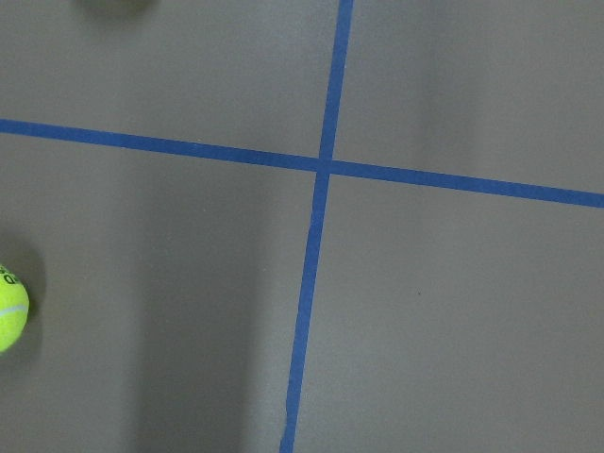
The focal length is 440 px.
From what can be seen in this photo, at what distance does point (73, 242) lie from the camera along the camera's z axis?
32.6 centimetres

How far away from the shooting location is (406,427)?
325 mm

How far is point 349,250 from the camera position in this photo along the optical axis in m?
0.321

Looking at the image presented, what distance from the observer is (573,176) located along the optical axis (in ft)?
1.029

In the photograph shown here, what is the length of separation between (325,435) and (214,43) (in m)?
0.302

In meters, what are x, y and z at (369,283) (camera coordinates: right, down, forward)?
(0.050, 0.043, 0.322)

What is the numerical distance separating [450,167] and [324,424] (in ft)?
0.696

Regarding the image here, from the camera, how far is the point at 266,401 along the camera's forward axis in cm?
32.7

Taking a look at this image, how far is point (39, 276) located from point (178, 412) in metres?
0.148

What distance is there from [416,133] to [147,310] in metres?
0.238

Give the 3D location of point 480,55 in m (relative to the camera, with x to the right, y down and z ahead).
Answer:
(0.128, -0.122, 0.312)

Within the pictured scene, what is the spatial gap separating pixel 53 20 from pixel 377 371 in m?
0.354

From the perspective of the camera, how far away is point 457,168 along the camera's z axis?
31.6 centimetres

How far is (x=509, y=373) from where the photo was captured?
12.67 inches

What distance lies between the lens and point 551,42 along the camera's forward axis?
0.310 m

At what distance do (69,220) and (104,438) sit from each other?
0.168 metres

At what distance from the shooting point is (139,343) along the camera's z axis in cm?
32.8

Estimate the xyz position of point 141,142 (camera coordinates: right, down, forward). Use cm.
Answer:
(-11.9, -6.1, 32.2)
